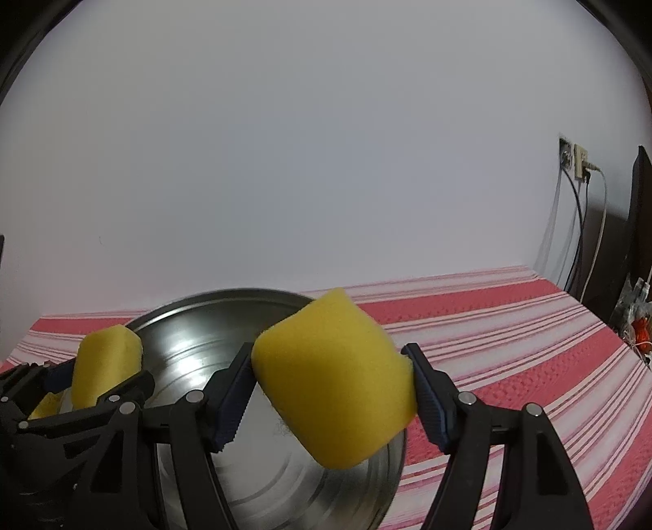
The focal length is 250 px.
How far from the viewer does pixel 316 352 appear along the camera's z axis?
0.087 m

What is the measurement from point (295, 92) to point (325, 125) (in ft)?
0.212

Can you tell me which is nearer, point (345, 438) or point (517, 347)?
point (345, 438)

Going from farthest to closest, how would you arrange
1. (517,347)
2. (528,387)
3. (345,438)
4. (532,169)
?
(532,169)
(517,347)
(528,387)
(345,438)

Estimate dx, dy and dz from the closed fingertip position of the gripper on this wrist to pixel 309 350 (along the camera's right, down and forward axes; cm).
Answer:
(-0.9, -1.1, -4.1)

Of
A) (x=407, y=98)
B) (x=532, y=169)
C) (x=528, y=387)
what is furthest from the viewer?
(x=532, y=169)

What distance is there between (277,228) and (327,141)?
0.143 meters

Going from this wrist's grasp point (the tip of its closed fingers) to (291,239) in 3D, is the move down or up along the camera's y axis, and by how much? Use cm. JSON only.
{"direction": "up", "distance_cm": 9.4}

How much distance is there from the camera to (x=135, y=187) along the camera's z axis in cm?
28.6

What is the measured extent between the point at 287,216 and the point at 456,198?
0.903 feet

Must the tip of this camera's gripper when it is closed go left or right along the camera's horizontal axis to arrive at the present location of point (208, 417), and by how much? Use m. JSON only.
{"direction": "left", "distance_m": 0.041}

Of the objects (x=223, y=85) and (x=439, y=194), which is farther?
(x=439, y=194)

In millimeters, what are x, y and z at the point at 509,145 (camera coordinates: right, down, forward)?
(333, -245, 324)

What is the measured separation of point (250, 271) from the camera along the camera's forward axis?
1.252 ft

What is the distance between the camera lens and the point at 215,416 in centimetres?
6.7

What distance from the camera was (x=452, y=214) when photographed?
37.9 cm

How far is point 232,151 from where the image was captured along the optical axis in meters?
0.293

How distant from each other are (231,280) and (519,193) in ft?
1.847

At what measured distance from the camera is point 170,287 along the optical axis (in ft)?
1.222

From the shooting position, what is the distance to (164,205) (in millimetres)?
310

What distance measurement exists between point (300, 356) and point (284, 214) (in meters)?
0.291

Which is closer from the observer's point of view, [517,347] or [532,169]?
[517,347]

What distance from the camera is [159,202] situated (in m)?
0.307

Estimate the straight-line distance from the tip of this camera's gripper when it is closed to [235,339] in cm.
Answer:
16.1

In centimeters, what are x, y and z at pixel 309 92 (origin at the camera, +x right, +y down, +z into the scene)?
(-2.7, -24.8, 26.7)

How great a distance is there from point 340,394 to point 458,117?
1.373 ft

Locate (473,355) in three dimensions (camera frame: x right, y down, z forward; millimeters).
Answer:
(158, 84, 233)
